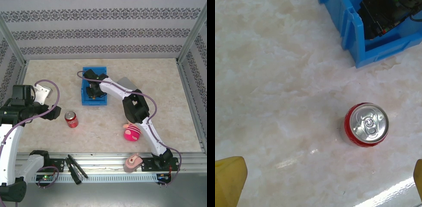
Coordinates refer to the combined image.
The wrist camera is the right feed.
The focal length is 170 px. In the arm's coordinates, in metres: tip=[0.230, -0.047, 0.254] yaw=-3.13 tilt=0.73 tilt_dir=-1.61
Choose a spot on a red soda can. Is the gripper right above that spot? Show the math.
Red soda can: at (366, 125)
Going straight down, the gripper lands at: (324, 156)
Offset right in the image ≈ 0.055 m
Offset up in the image ≈ 0.043 m
Image right, in the arm's axes = (cos(yaw), sin(yaw)) = (cos(-3.13), sin(-3.13)) = (-1.000, -0.012)
Image up, in the arm's axes = (-sin(yaw), cos(yaw)) = (0.012, -1.000)
Move = offset right × image right + offset up × image up = 0.055 × (-1.000, -0.012) + 0.043 × (0.012, -1.000) = (-0.054, -0.044) m
Goal = tip + move = (0.230, -0.047) + (-0.054, -0.044) = (0.176, -0.091) m
Distance to move = √((-0.054)² + (-0.044)²) = 0.070 m
Lined up (within 0.02 m)? 0.070 ≥ 0.02, so no
